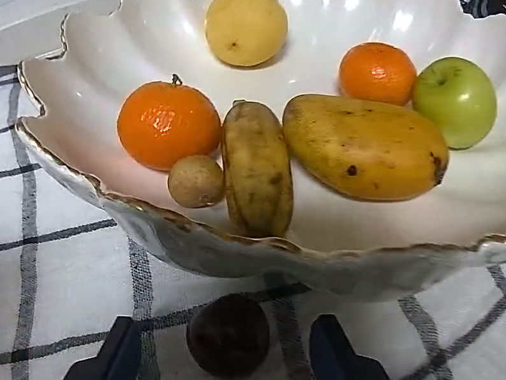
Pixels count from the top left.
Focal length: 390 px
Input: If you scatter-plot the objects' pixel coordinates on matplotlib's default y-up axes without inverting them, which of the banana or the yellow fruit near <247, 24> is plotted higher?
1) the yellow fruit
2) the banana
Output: 2) the banana
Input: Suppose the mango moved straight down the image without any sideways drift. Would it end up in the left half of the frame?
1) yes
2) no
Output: 2) no
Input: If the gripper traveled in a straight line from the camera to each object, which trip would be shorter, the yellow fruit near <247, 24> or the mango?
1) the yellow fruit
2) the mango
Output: 2) the mango
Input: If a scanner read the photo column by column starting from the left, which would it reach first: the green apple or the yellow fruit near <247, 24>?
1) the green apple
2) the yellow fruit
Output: 2) the yellow fruit
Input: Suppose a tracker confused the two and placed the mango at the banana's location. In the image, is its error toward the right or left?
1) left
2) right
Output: 1) left
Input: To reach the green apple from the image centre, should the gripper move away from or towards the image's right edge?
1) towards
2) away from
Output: 1) towards
